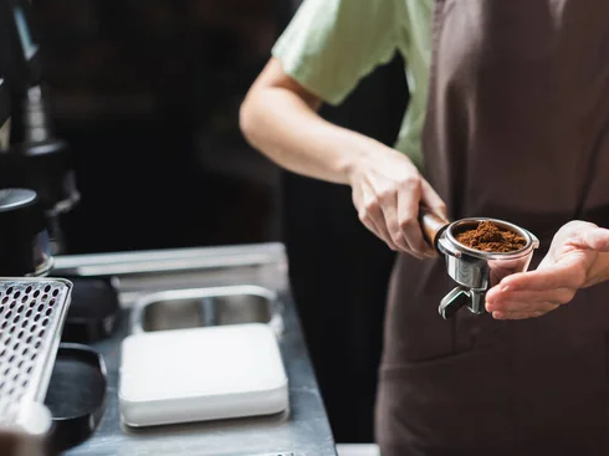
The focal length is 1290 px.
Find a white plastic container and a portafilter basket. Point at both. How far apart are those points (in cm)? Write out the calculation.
White plastic container: at (201, 375), depth ≈ 114.1 cm
Portafilter basket: at (474, 261), depth ≈ 99.6 cm
Gap in the image plane ≈ 24.7 cm
Depth gap = 114.1 - 99.6 = 14.5 cm
Straight-line distance = sqrt(gap in the image plane^2 + depth gap^2) = sqrt(24.7^2 + 14.5^2) = 28.6 cm
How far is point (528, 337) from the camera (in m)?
1.227
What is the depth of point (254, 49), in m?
1.593
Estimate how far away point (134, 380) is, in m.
1.133
